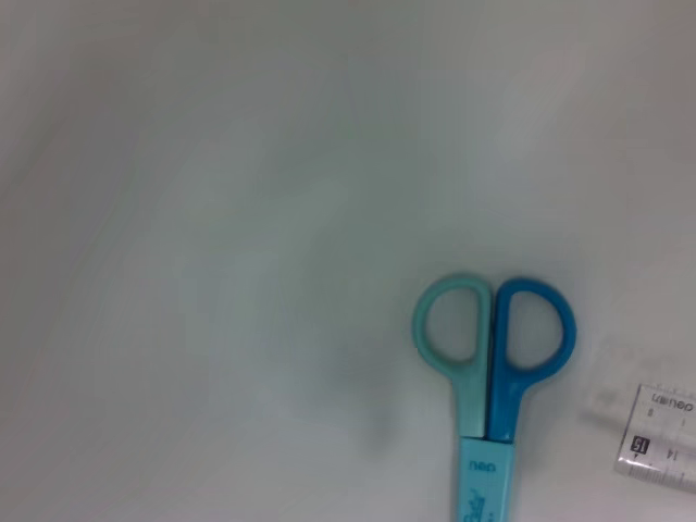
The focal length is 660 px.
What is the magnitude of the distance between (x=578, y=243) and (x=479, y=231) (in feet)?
0.10

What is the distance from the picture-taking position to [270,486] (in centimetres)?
23.9

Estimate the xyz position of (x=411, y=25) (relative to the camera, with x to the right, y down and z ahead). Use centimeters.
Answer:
(1.9, -8.0, 22.4)

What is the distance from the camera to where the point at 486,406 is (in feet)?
0.72

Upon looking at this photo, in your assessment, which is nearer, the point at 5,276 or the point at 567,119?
the point at 567,119

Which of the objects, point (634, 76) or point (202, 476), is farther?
point (202, 476)

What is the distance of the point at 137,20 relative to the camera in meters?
0.24

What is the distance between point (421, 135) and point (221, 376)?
11.3 cm

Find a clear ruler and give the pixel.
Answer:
(660, 434)

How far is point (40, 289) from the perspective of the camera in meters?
0.25

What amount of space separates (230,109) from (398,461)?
0.14 metres

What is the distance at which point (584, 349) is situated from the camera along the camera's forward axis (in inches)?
8.57

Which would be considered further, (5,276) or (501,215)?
(5,276)

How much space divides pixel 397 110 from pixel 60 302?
0.479ft

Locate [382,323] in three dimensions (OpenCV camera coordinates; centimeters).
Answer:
(0.9, 2.1, 23.0)

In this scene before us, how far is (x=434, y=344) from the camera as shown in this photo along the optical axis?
8.90 inches

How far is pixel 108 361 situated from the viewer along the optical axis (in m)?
0.25

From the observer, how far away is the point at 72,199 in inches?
9.84
